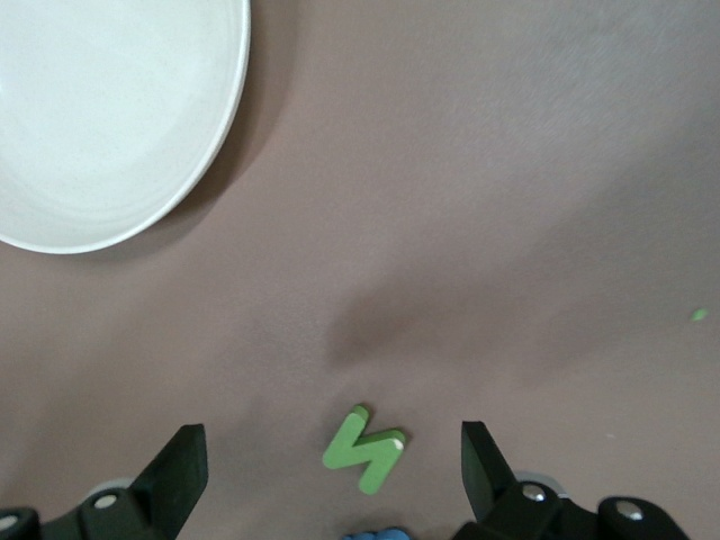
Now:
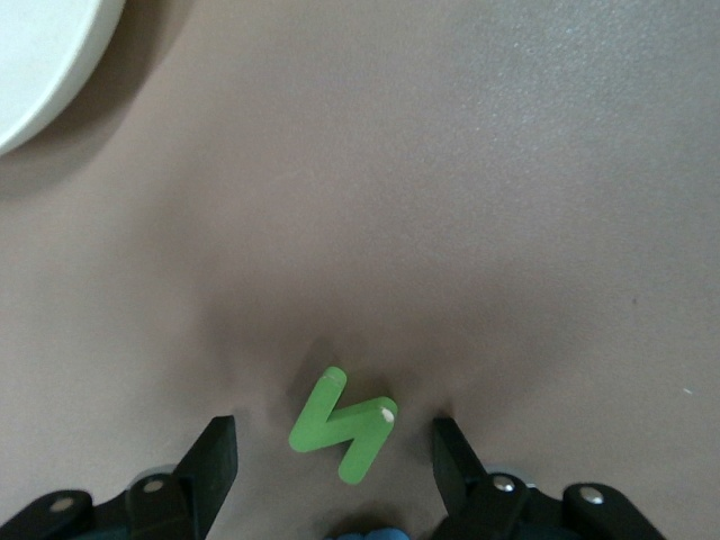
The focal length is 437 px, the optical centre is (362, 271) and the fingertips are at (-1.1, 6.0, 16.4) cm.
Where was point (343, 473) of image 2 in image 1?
[362, 485]
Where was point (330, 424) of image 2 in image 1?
[354, 448]
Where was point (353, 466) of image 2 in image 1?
[370, 481]
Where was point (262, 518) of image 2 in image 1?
[293, 519]
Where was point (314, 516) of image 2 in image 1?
[336, 519]
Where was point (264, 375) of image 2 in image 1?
[306, 409]
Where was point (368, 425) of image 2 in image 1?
[383, 451]
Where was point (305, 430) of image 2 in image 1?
[335, 452]
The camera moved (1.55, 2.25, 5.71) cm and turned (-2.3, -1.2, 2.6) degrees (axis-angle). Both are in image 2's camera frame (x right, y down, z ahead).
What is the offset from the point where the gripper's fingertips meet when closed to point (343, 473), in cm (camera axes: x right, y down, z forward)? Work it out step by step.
Same point in image 1: (362, 485)
Lens distortion: small
Corrected for the turn = (362, 485) rotated by (2.3, 1.2, -2.6) degrees = (380, 463)
Shift in x = 380 − 343 = 37 px
Pixels from centre = 380 − 362 = 18 px
Depth = (focal length × move right − pixels from centre × move ahead) / shift = (437 × 1.55 − 18 × 5.71) / 37 = (677.35 − 102.78) / 37 = 574.57 / 37 = 15.5 cm
Right of the camera = (x − centre x) × depth / focal length = (343 − 362) × 15.5 / 437 = -0.7 cm
Down from the camera = (y − centre y) × depth / focal length = (473 − 271) × 15.5 / 437 = 7.2 cm
Offset = (right, down, depth) − fingertips = (-0.7, 7.2, 15.5) − (-1.1, 6.0, 16.4) = (0.4, 1.2, -0.9) cm
Between the fingers? maybe
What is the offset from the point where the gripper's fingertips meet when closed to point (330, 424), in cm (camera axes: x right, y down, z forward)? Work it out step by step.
Same point in image 1: (354, 448)
Lens distortion: small
Corrected for the turn = (354, 448) rotated by (2.3, 1.2, -2.6) degrees = (371, 428)
Shift in x = 371 − 330 = 41 px
Pixels from centre = 371 − 362 = 9 px
Depth = (focal length × move right − pixels from centre × move ahead) / shift = (437 × 1.55 − 9 × 5.71) / 41 = (677.35 − 51.39) / 41 = 625.96 / 41 = 15.3 cm
Right of the camera = (x − centre x) × depth / focal length = (330 − 362) × 15.3 / 437 = -1.1 cm
Down from the camera = (y − centre y) × depth / focal length = (424 − 271) × 15.3 / 437 = 5.4 cm
Offset = (right, down, depth) − fingertips = (-1.1, 5.4, 15.3) − (-1.1, 6.0, 16.4) = (0.0, -0.6, -1.1) cm
Between the fingers? yes
